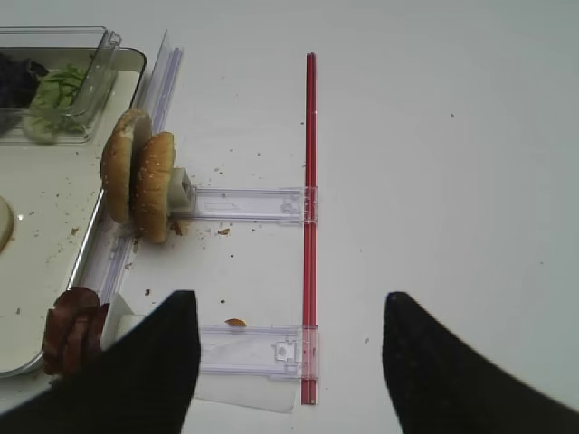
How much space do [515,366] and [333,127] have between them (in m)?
0.276

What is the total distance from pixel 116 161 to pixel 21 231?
0.145m

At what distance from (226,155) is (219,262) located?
12.3 centimetres

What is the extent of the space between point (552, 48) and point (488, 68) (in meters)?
0.096

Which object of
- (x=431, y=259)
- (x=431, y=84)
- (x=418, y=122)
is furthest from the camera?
(x=431, y=84)

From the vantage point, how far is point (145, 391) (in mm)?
72

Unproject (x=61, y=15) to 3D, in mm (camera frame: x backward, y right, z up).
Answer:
(-592, -307, 250)

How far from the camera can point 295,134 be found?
0.468 m

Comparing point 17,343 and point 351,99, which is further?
point 351,99

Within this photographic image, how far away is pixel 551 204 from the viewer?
1.357 feet

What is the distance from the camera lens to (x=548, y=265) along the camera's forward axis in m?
0.378

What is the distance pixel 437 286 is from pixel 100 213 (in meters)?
0.293

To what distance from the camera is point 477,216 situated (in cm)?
40.7

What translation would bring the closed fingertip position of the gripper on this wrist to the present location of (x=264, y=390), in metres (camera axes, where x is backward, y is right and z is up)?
(-0.200, -0.020, -0.102)

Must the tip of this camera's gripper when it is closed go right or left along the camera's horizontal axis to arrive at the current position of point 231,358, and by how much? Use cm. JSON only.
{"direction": "left", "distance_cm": 4.5}

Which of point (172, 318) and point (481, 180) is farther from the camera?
point (481, 180)

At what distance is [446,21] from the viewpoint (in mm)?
584

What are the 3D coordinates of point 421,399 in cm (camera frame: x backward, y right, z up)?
(-7.0, 2.0, -3.1)

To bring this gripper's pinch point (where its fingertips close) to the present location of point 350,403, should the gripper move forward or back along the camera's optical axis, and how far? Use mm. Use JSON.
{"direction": "forward", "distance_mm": 195}

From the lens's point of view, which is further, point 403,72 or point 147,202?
point 403,72

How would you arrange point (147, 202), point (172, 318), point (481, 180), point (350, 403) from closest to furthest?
point (172, 318) < point (350, 403) < point (147, 202) < point (481, 180)

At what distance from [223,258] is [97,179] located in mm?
155

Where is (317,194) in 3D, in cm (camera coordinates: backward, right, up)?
(-42.1, 2.4, 0.8)

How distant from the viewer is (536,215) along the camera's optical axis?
0.407 meters

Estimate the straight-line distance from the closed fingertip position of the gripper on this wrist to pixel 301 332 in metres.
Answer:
0.234

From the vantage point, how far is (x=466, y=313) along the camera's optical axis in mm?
353

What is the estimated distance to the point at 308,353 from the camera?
1.096 ft
